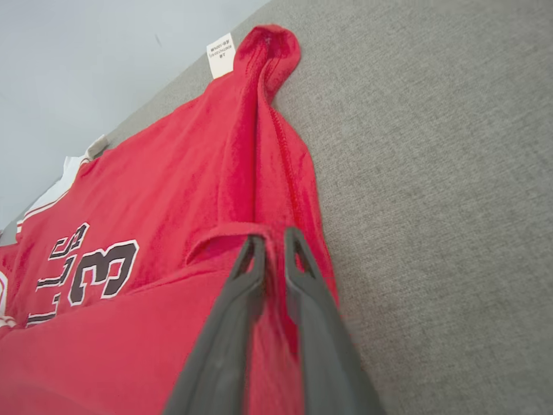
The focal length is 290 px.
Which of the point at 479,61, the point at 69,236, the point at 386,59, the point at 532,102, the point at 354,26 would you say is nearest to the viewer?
the point at 532,102

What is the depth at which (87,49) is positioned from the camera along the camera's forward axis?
0.464m

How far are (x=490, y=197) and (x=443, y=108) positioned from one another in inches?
2.02

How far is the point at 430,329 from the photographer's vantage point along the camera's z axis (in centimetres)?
10.6

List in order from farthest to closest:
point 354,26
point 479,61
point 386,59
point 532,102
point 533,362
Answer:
point 354,26, point 386,59, point 479,61, point 532,102, point 533,362

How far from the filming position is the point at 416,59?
0.525 ft

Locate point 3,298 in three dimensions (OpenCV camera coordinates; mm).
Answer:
(-305, 101, 311)

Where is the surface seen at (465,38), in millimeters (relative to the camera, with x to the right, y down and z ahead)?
(98, -88, 150)

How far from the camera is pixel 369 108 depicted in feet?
0.529

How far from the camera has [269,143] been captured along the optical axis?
17.4 centimetres

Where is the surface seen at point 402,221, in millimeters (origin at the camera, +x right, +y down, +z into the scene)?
(56, 6, 126)

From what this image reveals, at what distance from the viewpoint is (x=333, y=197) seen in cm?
14.9

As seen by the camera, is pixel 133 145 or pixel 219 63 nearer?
pixel 219 63

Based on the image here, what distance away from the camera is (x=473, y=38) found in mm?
148

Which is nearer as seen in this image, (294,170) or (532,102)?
(532,102)

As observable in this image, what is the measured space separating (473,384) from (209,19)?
0.527 meters

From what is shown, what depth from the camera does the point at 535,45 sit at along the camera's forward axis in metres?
0.128

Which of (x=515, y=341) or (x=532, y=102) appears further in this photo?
(x=532, y=102)

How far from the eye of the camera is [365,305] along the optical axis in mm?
121

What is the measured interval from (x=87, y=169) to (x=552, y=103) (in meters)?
0.379

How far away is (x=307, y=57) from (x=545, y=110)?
0.149 metres

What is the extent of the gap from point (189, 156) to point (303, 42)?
0.123 metres

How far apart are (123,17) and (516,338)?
56.4 cm
